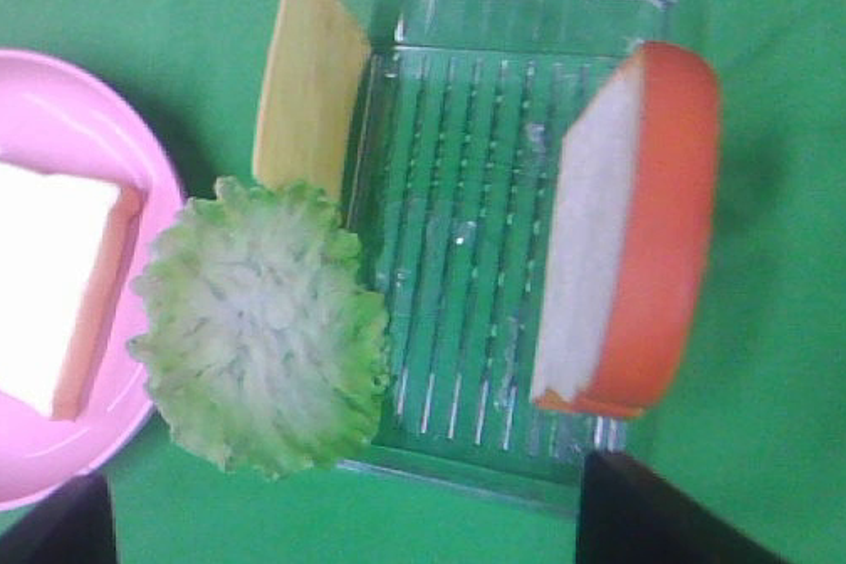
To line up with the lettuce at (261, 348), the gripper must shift left.
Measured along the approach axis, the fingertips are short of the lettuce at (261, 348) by 7.2 inches.
